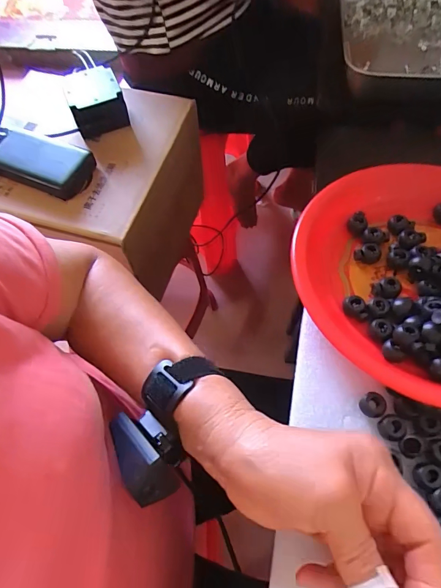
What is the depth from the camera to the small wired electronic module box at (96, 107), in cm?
55.0
